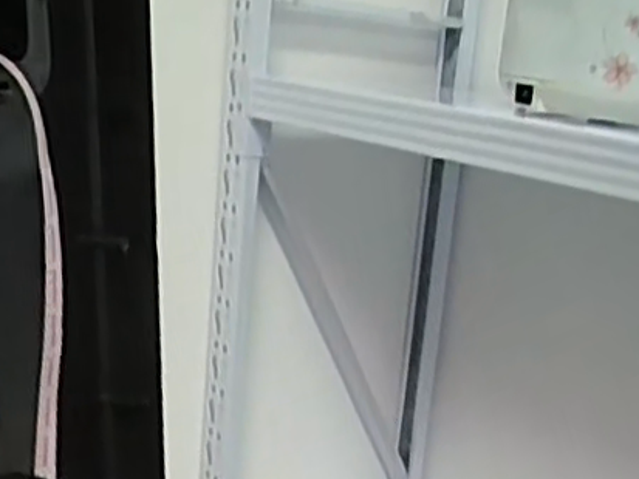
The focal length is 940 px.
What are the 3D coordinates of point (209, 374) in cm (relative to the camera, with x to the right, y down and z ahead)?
(-14.3, 17.8, 125.8)

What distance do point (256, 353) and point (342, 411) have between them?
20.4 cm

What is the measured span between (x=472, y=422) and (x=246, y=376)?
1.414ft

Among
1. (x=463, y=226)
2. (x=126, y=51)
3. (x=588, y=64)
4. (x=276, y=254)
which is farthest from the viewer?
(x=463, y=226)

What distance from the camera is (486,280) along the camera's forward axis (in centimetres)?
146.3

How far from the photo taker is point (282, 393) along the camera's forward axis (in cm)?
139.6

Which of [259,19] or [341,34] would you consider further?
[341,34]

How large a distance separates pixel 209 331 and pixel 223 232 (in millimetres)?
133

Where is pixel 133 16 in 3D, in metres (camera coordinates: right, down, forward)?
(-0.078, -0.095, 0.419)

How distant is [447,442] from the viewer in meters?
1.574

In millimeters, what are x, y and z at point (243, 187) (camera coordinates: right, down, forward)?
(-94, -64, 1206)

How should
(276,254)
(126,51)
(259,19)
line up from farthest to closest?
1. (276,254)
2. (259,19)
3. (126,51)

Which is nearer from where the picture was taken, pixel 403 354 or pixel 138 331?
pixel 138 331

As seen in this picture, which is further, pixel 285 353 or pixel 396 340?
pixel 396 340

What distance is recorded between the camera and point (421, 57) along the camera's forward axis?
1506 millimetres

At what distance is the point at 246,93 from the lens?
1183 millimetres

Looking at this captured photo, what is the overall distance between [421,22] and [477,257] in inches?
14.59

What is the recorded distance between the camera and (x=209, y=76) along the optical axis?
3.909 ft

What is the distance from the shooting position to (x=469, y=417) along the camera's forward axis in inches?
60.94

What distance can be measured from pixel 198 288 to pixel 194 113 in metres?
0.222

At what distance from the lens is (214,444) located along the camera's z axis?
4.148 feet

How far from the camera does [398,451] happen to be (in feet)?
5.096

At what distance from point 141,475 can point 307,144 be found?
3.613 ft
